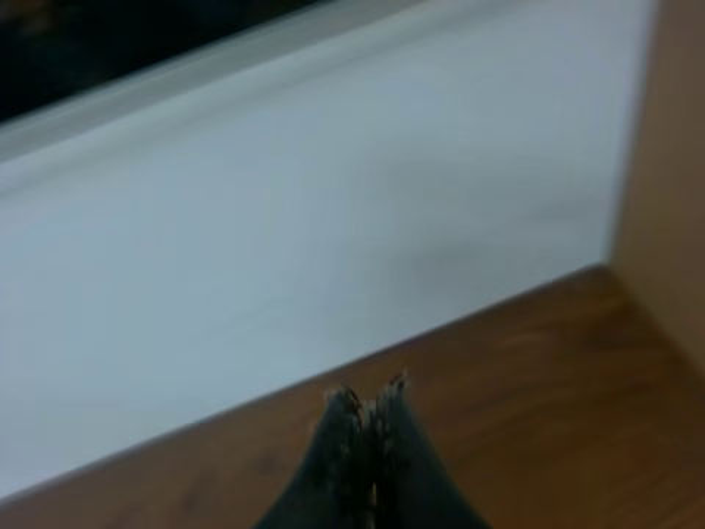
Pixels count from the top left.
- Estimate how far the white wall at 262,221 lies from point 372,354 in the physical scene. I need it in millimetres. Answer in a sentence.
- The straight-line distance between point 372,354 and the white wall at 262,221 is 258 millimetres.
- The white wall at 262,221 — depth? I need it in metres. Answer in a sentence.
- The distance from the camera to the white wall at 262,221 is 0.408 metres.
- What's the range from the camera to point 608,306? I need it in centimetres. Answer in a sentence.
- In camera coordinates, point 608,306 has a depth of 56.3 centimetres.
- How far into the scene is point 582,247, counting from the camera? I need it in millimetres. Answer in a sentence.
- The depth of point 582,247 is 566 millimetres.
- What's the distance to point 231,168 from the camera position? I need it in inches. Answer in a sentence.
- The range from the camera to point 231,168 is 14.4 inches.
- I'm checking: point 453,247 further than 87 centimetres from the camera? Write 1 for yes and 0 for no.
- 0
